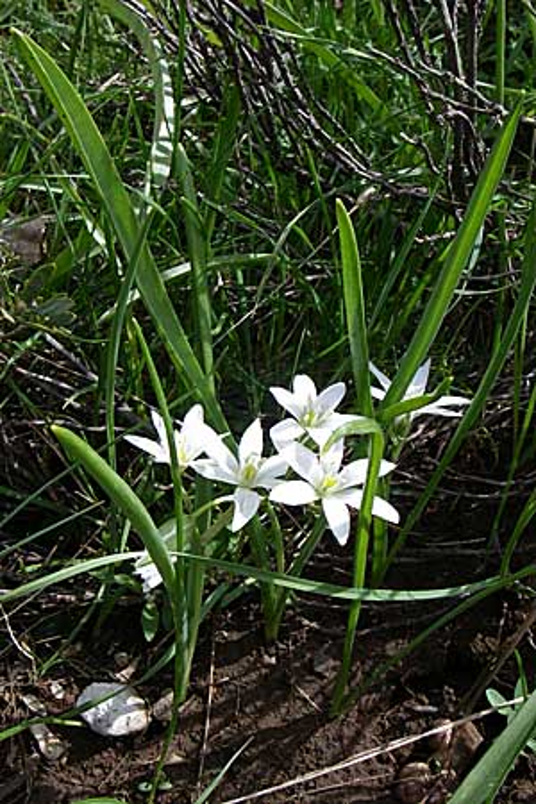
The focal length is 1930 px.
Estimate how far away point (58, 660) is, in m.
0.634
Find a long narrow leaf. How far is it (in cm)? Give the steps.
Position in the image: (118, 213)
Endpoints: (18, 31), (222, 427)
Span in the image = √((222 − 18)² + (427 − 31)²) = 445 px
True span ≈ 13.2 cm
Distance = focal length × true span ÷ span in the image = 1930 × 13.2 ÷ 445 = 57.2 cm
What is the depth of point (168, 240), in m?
0.728
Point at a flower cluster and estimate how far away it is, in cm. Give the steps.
Position in the image: (292, 454)
Endpoints: (127, 440), (456, 415)
Span in the image = √((456 − 127)² + (440 − 415)²) = 330 px
True span ≈ 9.5 cm
Distance = focal length × true span ÷ span in the image = 1930 × 9.5 ÷ 330 = 55.6 cm
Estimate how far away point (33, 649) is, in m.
0.641
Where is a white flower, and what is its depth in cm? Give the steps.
Position in the image: (331, 486)
Endpoints: (283, 456), (397, 515)
Span in the image = √((397 − 283)² + (515 − 456)²) = 128 px
True span ≈ 3.6 cm
Distance = focal length × true span ÷ span in the image = 1930 × 3.6 ÷ 128 = 54.3 cm
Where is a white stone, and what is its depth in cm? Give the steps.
Position in the image: (113, 710)
Endpoints: (77, 699), (149, 720)
Span in the image = √((149 − 77)² + (720 − 699)²) = 75 px
True span ≈ 2.4 cm
Distance = focal length × true span ÷ span in the image = 1930 × 2.4 ÷ 75 = 61.8 cm
